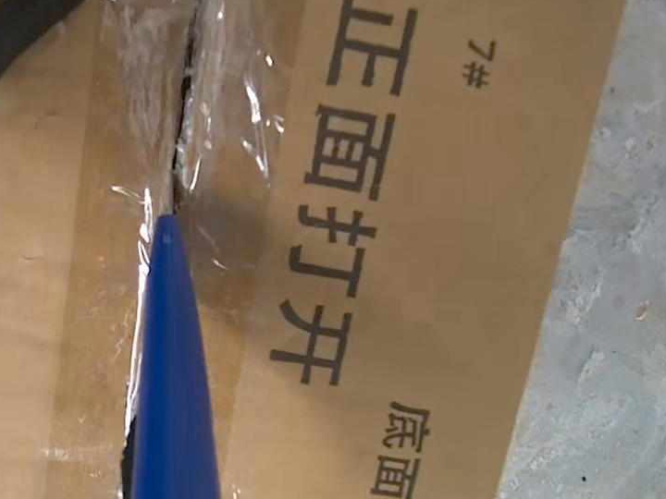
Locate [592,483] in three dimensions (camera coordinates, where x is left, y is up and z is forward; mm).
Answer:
(-154, -139, 438)

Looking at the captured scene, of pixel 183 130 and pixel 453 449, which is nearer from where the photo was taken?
pixel 183 130

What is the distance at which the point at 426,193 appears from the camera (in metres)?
0.174

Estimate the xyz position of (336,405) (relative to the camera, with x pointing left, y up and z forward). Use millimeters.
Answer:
(1, -40, 173)

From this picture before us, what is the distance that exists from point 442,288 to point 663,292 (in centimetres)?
30.2

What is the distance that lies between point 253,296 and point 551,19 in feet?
0.322

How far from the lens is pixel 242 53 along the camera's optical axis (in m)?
0.155

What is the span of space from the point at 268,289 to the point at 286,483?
51 millimetres

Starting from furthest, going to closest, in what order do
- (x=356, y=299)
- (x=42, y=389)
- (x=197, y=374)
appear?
(x=356, y=299), (x=42, y=389), (x=197, y=374)

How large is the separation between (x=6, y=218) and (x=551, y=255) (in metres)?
0.144

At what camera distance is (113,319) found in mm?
153

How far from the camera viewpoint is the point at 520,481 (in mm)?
421

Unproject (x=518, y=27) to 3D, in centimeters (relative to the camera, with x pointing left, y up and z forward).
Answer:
(-4.2, 5.1, 17.7)

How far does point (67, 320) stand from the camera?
14.9cm

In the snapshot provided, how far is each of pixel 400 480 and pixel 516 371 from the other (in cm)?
4.2

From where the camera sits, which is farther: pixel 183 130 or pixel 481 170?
pixel 481 170

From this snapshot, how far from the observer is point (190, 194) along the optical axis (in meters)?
0.155

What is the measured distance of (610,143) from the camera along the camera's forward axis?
1.348 ft

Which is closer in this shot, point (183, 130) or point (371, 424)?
point (183, 130)

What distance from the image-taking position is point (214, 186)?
157mm

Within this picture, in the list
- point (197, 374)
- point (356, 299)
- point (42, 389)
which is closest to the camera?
point (197, 374)

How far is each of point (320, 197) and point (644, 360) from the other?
1.106 ft

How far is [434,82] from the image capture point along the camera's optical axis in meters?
0.171
